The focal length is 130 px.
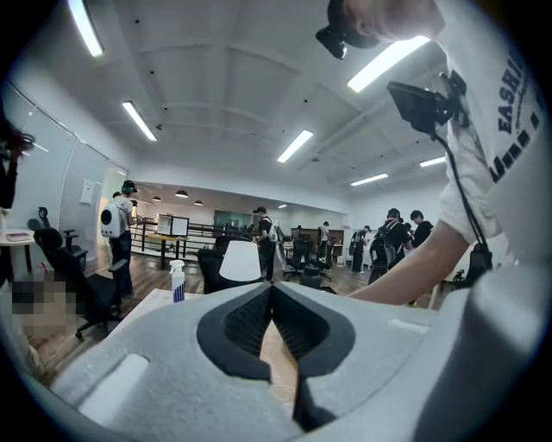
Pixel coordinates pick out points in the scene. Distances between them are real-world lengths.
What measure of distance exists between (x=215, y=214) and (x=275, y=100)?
4.468m

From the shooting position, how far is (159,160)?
294.8cm

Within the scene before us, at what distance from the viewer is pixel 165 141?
296.7 centimetres

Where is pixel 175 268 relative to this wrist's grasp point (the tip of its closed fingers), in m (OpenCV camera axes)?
(-0.473, 0.180, 0.407)

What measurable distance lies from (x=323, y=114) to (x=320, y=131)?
517 mm

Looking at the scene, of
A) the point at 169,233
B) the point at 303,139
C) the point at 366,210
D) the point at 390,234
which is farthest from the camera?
the point at 366,210

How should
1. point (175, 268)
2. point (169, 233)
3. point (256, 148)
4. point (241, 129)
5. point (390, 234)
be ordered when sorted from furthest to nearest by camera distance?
point (256, 148), point (241, 129), point (169, 233), point (390, 234), point (175, 268)

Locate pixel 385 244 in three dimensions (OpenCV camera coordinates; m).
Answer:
(1.326, 0.302, 1.241)

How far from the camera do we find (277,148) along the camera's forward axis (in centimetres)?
365.0

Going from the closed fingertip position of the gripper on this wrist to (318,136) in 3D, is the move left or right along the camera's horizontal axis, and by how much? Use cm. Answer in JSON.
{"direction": "right", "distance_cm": 115.4}

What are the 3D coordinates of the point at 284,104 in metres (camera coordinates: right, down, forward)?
(0.228, -2.363, 2.162)

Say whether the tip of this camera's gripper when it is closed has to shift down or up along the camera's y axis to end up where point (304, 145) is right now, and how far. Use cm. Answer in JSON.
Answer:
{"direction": "up", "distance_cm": 213.4}

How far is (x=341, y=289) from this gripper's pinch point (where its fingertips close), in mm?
3234

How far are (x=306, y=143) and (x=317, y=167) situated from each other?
119.0 cm

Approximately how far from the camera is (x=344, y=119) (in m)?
2.196

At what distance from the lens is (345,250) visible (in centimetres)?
478.1

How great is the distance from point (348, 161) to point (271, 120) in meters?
2.622

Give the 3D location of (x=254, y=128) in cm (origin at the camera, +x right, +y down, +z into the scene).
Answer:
(-46.6, -233.2, 293.6)

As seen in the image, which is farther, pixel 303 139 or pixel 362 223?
pixel 362 223

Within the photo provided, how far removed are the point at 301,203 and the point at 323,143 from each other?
2063mm

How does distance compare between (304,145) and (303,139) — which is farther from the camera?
(304,145)

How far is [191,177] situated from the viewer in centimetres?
328.5

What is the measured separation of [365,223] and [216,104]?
5820mm

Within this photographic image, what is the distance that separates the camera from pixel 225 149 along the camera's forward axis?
3618 millimetres

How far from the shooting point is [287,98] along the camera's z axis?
79.61 inches

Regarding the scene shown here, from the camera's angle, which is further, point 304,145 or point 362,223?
point 362,223

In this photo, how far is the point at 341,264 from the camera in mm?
4779
